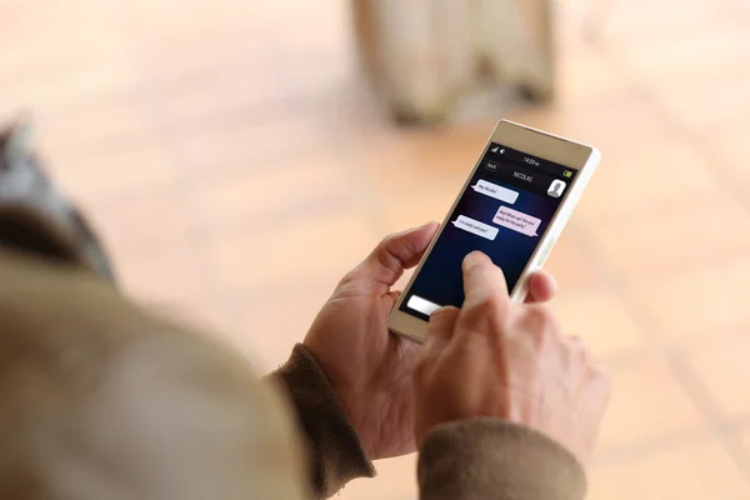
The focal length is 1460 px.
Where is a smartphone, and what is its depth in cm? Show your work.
Pixel: (499, 220)
Endpoints: (396, 333), (569, 140)
Size in the image = sqrt((569 - 396)**2 + (333 - 140)**2) = 259 px
Real size ~ 13.0 cm
Depth = focal length * real size / size in the image = 1460 * 13.0 / 259 = 73.3 cm
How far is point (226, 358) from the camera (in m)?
0.408
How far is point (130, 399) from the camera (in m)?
0.396
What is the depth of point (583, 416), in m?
0.612
